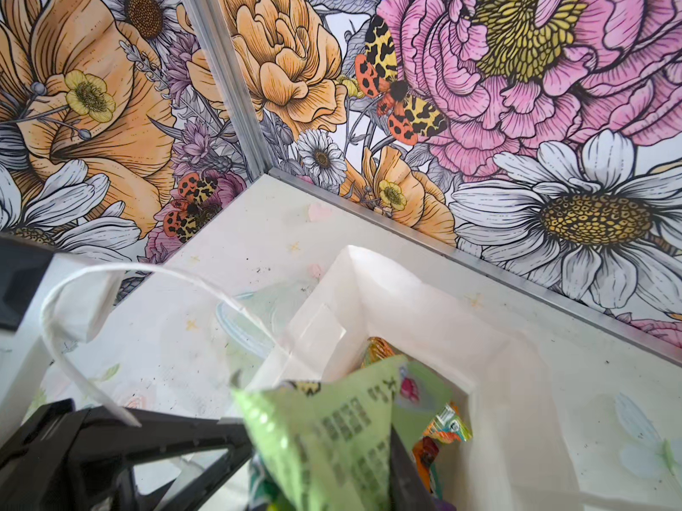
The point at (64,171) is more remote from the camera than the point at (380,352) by 14.0 centimeters.
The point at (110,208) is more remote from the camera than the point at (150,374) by 7.1 centimeters.
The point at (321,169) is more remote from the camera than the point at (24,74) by 25.3 centimeters.
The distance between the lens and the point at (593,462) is 32.0 centimeters.
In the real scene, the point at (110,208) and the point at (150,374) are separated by 28.2 centimeters, point to point.
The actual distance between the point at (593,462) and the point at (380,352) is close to 28.2 centimeters.
